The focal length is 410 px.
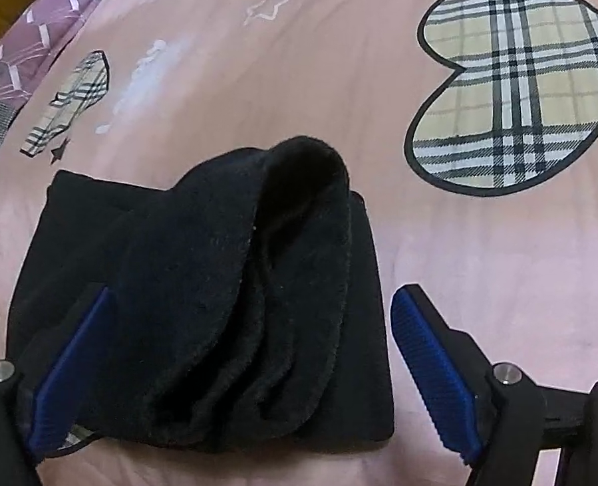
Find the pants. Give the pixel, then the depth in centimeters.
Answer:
(231, 286), 13.4 centimeters

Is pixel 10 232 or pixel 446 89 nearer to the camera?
pixel 446 89

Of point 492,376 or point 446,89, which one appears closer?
point 492,376

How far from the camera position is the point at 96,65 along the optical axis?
50.5 centimetres

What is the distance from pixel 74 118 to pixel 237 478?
0.469 metres

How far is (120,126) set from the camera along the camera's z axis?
1.273 ft

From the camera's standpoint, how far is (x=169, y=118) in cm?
35.3

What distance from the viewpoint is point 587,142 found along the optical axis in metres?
0.178

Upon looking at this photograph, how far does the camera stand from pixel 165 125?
1.150 ft

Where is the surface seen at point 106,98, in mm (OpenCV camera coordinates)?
(-234, -173, 436)

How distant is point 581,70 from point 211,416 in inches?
10.77

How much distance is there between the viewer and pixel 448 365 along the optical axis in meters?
0.087

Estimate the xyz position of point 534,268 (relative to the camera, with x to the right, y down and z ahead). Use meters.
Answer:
(0.109, 0.015, 0.168)

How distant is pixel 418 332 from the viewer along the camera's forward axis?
4.06 inches

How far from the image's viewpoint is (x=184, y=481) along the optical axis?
0.598ft

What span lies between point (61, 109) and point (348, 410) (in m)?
0.552

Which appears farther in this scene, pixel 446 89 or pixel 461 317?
pixel 446 89

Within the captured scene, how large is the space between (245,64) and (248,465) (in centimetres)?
31.7
